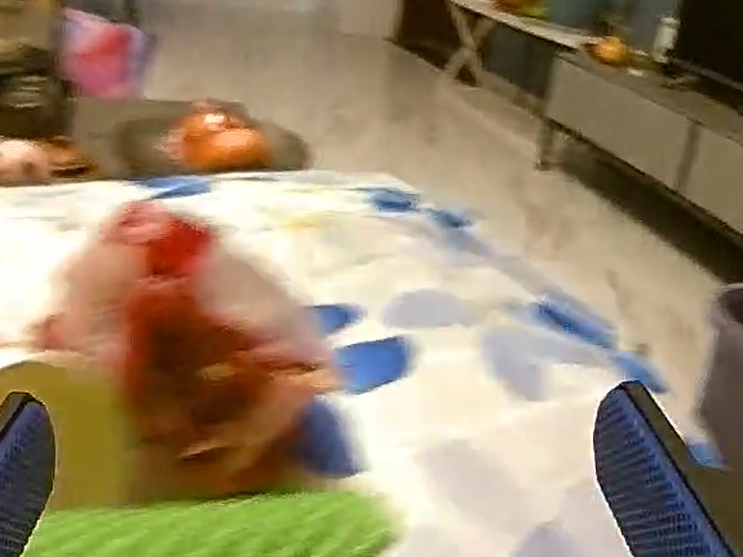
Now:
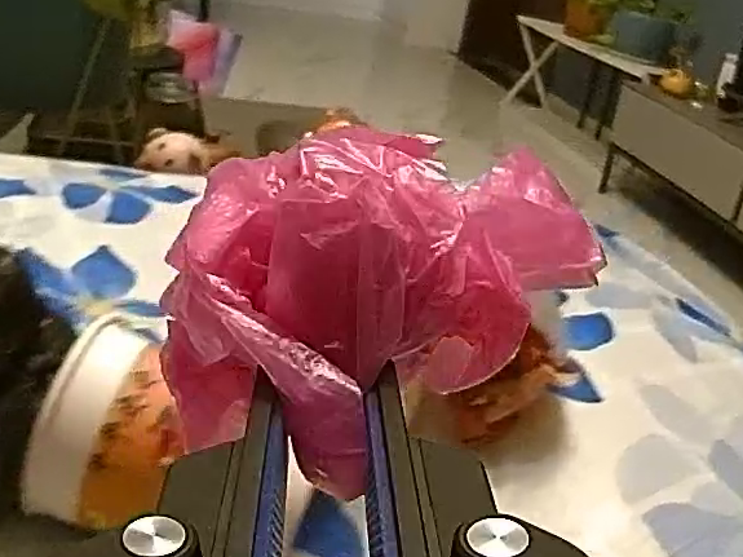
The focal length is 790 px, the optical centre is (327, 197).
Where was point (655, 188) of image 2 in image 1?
[596, 160]
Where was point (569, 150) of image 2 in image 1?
[504, 129]
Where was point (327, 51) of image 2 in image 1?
[258, 45]
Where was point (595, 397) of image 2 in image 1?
[351, 465]
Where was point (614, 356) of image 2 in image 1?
[400, 399]
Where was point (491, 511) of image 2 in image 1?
moved
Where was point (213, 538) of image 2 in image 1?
on the gripper
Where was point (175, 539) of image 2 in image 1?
on the gripper
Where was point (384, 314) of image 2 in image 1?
moved
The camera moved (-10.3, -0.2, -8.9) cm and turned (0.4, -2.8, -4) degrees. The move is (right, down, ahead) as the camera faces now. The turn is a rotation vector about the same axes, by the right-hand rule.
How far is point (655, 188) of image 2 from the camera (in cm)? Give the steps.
Same point in image 1: (596, 160)
Lens distortion: too large to triangulate
Depth ≈ 257.8 cm
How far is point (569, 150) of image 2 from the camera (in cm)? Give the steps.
Same point in image 1: (504, 129)
Lens distortion: too large to triangulate
Depth ≈ 291.7 cm
